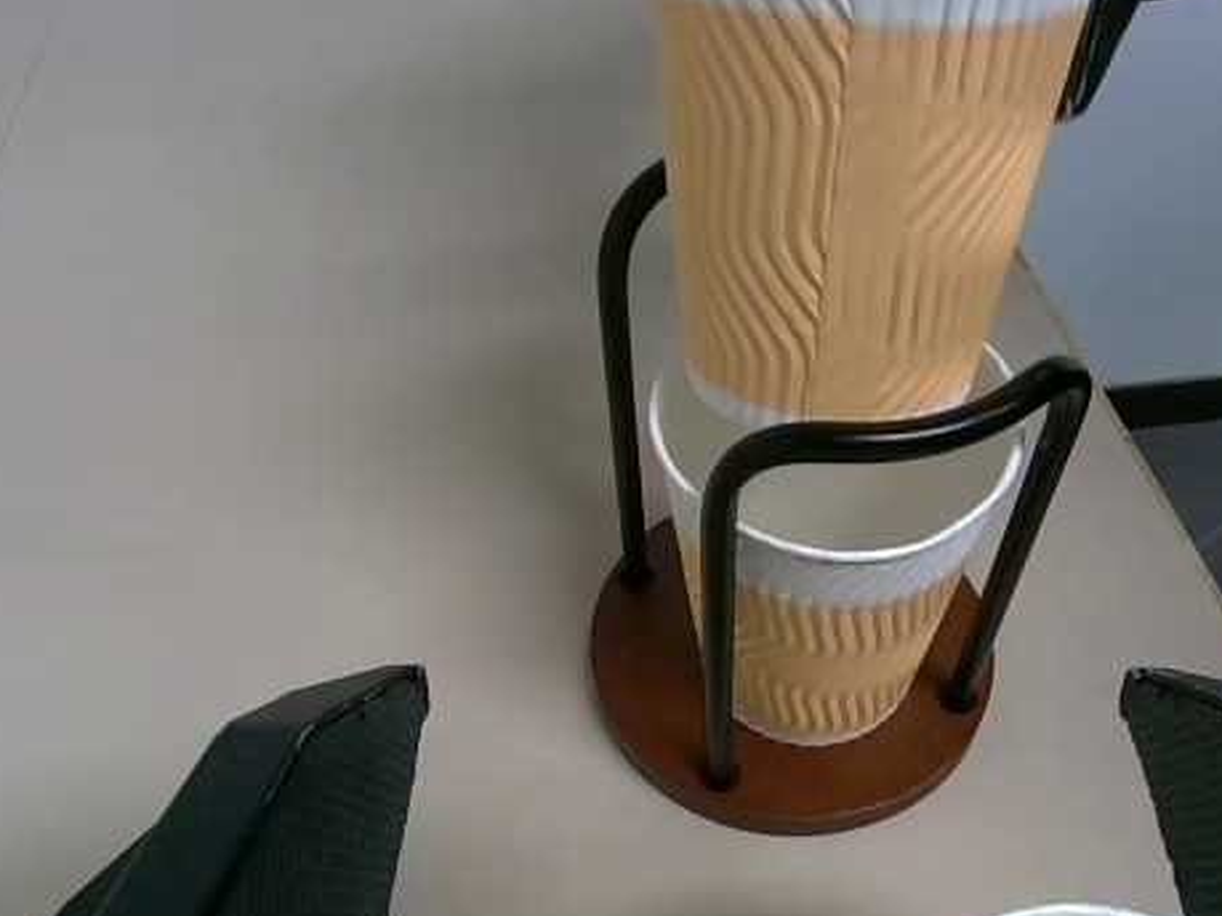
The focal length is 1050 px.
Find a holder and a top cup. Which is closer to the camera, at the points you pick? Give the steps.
Holder: at (749, 781), depth ≈ 25.1 cm
Top cup: at (861, 121), depth ≈ 13.5 cm
Compare the depths: 13.5 < 25.1
Closer: top cup
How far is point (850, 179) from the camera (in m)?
0.142
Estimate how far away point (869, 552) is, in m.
0.184
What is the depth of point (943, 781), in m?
0.258
